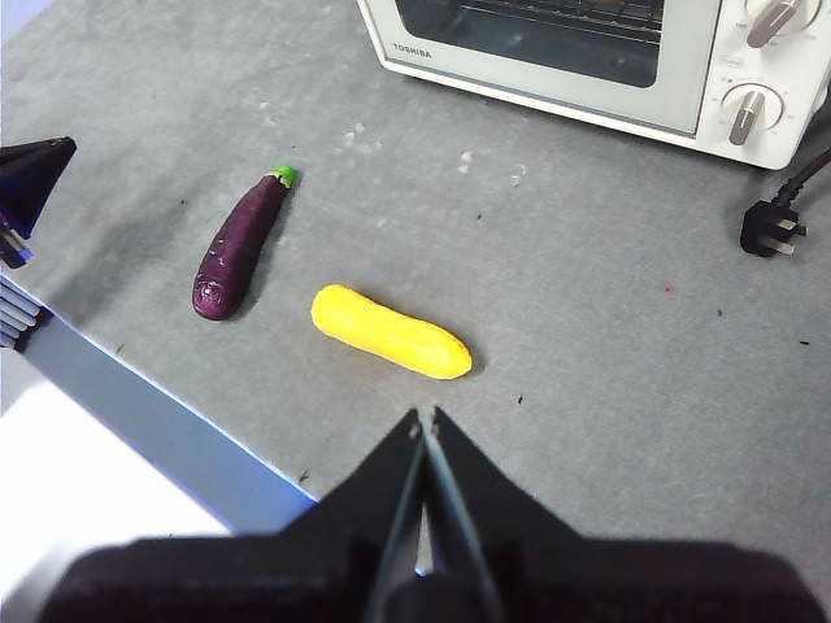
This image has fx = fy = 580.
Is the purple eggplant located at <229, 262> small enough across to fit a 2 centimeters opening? No.
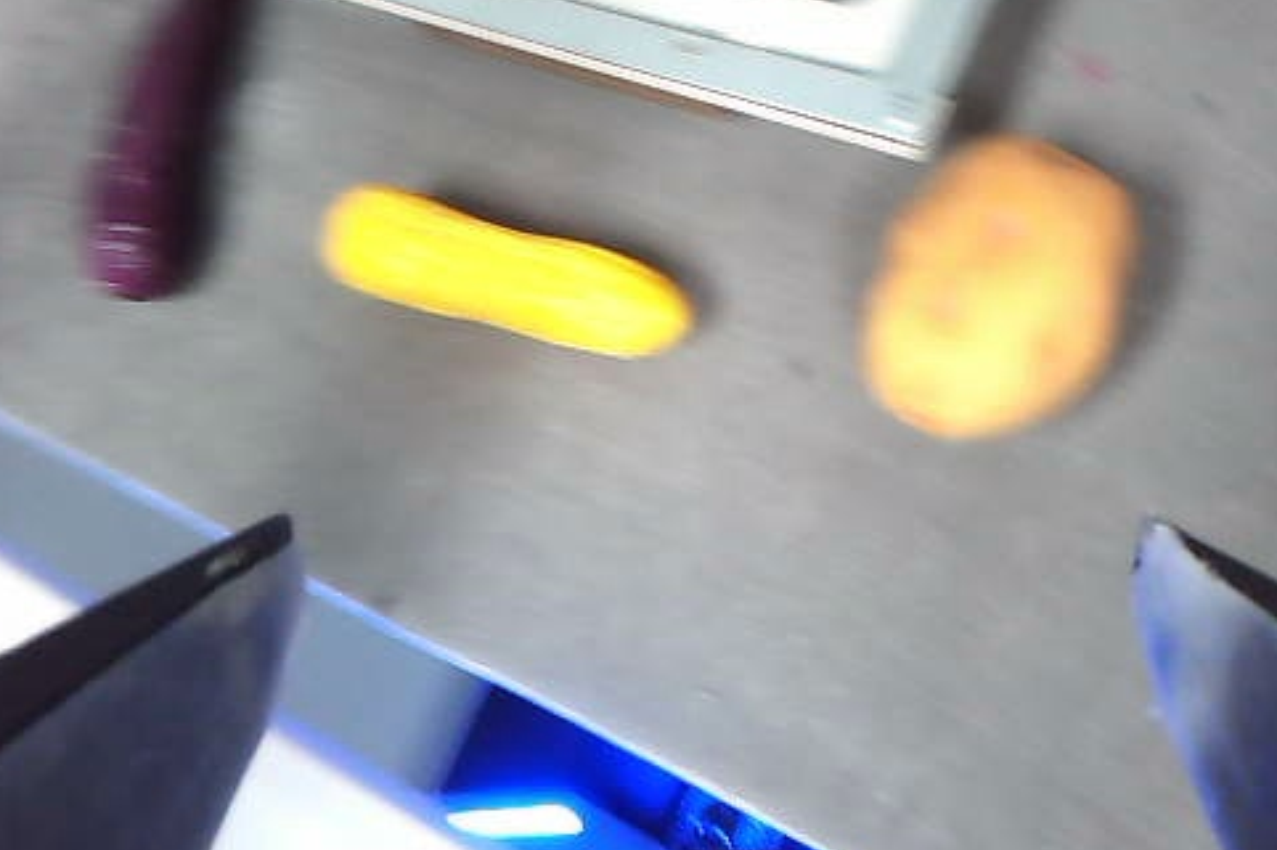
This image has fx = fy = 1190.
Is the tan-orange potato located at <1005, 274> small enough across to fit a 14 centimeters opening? Yes.
